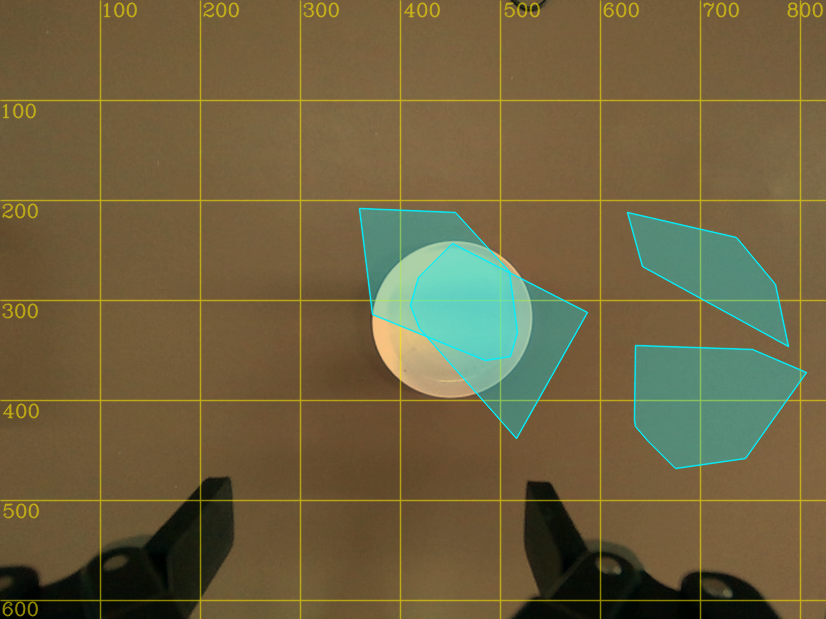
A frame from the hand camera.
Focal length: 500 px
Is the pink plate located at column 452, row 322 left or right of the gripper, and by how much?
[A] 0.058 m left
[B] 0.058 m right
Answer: B
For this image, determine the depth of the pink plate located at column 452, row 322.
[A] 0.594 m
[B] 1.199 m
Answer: A
